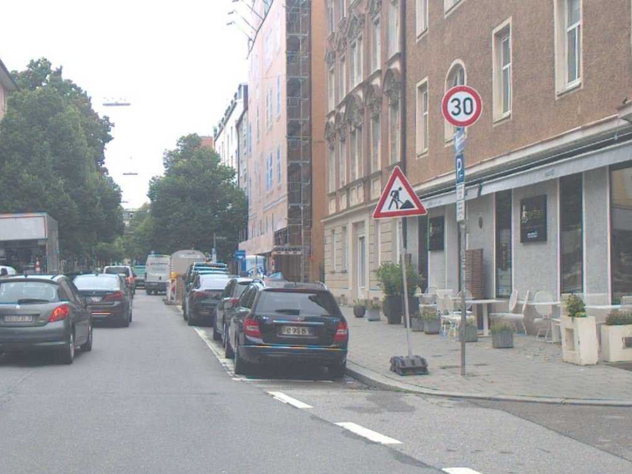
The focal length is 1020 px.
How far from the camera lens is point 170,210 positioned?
247 feet

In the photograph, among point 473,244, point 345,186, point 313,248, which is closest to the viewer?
point 473,244

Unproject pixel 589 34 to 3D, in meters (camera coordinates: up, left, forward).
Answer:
(3.59, -5.05, 19.74)

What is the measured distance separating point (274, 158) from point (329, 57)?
406 inches

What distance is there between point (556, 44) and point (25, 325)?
1186 cm

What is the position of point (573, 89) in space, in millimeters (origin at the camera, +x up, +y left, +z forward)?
(2712, -4953, 20498)

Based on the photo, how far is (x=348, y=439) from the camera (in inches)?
375

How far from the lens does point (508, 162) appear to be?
78.0 feet

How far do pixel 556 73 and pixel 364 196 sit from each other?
18.2 meters

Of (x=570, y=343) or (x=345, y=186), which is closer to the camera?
(x=570, y=343)

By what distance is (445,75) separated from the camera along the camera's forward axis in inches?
1139

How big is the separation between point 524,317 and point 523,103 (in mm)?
4478

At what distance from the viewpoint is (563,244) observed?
20.9m

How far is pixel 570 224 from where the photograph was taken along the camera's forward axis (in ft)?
69.3

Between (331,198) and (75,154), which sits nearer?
(331,198)

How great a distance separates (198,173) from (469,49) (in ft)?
168

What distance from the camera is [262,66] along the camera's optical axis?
203ft

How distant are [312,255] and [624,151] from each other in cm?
3390

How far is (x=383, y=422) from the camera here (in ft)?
35.4

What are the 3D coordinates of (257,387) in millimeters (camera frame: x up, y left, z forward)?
(-1978, 808, 14054)

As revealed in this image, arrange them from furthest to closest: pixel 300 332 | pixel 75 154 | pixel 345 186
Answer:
pixel 75 154
pixel 345 186
pixel 300 332

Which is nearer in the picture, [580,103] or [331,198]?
[580,103]

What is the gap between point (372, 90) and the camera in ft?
124
